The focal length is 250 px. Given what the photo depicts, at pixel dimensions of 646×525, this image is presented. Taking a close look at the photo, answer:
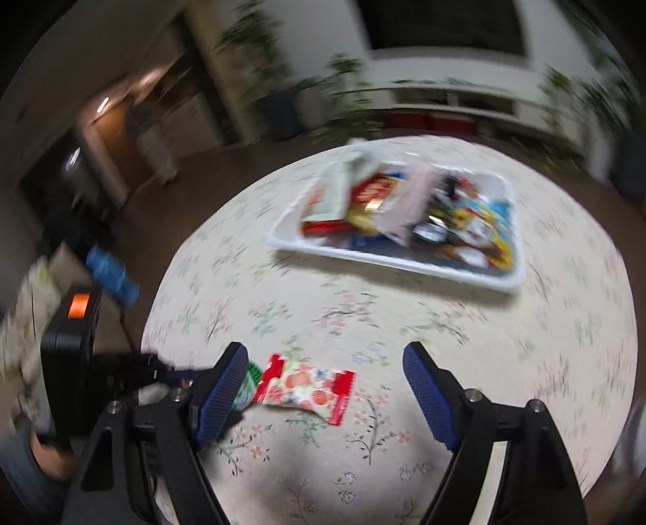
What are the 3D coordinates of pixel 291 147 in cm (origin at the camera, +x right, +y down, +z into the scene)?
(-30.3, -124.2, 206.2)

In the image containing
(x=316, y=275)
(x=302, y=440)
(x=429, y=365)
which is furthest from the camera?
(x=316, y=275)

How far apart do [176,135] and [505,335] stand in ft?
14.591

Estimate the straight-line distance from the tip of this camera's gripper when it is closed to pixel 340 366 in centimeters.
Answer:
7.2

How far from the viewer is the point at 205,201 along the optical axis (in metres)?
1.833

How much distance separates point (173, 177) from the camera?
2779mm

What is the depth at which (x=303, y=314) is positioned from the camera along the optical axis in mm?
235

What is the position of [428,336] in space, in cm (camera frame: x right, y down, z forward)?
(8.6, 4.5, 18.8)

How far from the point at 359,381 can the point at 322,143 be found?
2156mm

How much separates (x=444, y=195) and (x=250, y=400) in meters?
0.263

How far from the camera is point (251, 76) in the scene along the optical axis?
1.904 meters

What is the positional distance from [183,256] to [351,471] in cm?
38.5

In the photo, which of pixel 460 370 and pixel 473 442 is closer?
pixel 473 442

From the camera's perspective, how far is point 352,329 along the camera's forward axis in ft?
0.692

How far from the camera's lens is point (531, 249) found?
0.665ft

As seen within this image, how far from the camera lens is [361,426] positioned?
15.6 cm

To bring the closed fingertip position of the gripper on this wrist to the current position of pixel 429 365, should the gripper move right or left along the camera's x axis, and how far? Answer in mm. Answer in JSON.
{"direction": "right", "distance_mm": 41}

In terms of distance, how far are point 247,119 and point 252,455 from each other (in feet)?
10.167

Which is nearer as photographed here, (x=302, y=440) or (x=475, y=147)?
(x=302, y=440)

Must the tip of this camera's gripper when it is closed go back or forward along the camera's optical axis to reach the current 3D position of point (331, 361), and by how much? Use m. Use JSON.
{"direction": "forward", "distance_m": 0.067}

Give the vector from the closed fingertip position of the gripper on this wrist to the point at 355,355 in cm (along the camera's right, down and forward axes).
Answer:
(2.4, 2.4, 6.5)

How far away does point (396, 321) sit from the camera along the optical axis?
205mm

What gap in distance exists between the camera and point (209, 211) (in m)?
1.674

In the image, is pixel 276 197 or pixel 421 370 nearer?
pixel 421 370

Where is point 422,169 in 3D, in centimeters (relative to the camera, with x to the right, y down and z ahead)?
(10.4, -11.8, 22.9)

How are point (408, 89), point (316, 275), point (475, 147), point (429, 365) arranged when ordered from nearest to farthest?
point (429, 365) < point (316, 275) < point (475, 147) < point (408, 89)

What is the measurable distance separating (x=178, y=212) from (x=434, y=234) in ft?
7.575
